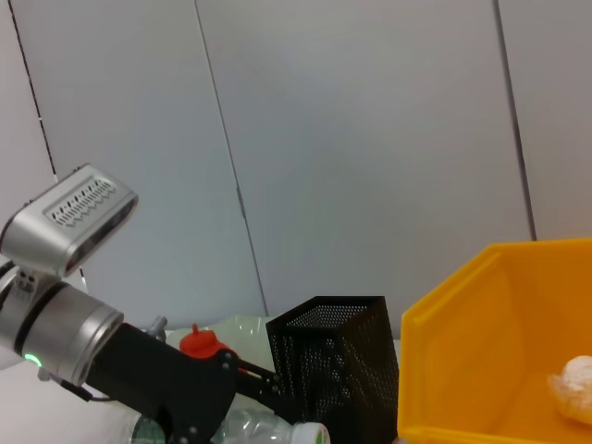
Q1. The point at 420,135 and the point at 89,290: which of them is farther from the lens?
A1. It would be the point at 89,290.

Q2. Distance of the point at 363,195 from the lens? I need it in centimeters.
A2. Roughly 68.6 cm.

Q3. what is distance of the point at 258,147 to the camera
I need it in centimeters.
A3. Roughly 76.4 cm from the viewpoint.

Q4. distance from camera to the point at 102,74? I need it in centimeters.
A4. It's 90.1 cm away.

